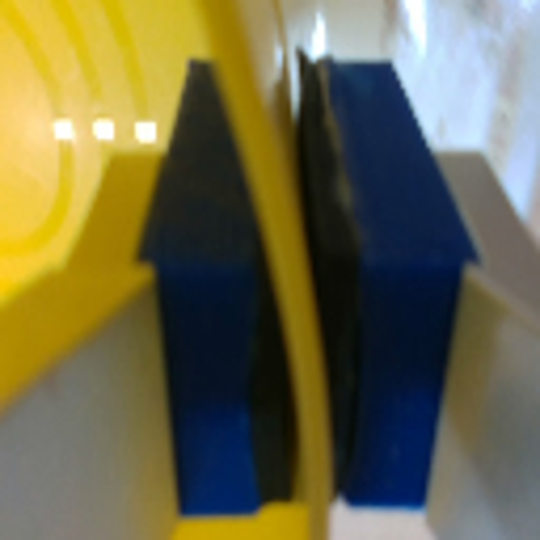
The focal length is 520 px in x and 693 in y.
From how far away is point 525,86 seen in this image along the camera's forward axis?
0.14 meters

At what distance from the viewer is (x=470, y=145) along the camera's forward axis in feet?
0.50

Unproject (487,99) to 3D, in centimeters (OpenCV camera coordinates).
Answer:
(6.1, -3.6, 14.7)

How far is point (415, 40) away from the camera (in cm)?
14.4

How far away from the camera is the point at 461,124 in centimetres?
15.1

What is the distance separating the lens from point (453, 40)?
0.14 m

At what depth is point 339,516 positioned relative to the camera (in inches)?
9.05

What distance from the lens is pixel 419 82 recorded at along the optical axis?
14.8cm

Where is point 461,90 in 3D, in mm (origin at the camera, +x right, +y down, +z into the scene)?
(54, -37, 147)

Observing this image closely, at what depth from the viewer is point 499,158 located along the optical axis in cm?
15.4

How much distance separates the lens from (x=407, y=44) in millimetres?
144
